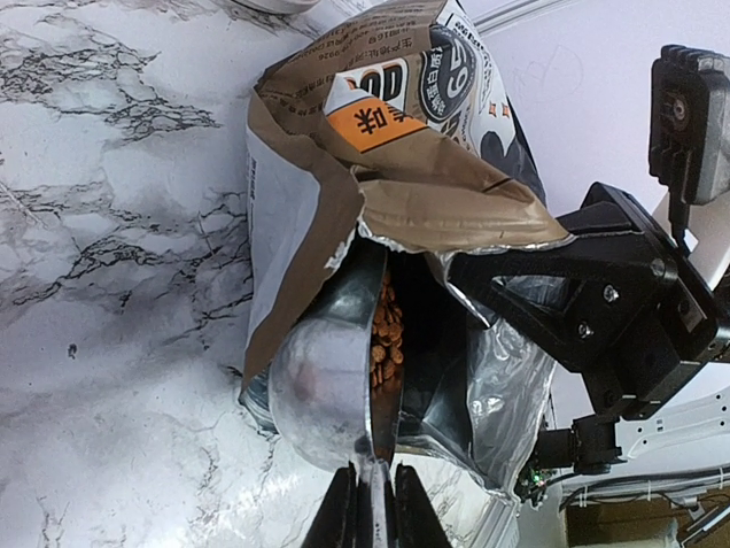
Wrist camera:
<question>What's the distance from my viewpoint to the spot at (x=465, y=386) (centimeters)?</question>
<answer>18.3 cm</answer>
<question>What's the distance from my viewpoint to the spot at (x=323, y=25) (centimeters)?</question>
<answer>32.2 cm</answer>
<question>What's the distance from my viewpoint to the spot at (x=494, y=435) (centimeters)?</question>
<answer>17.7 cm</answer>
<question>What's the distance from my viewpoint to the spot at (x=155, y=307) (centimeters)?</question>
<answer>15.1 cm</answer>
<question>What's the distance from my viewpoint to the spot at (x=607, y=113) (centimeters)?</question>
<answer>58.4 cm</answer>
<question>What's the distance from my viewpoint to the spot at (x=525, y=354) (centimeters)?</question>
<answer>17.0 cm</answer>
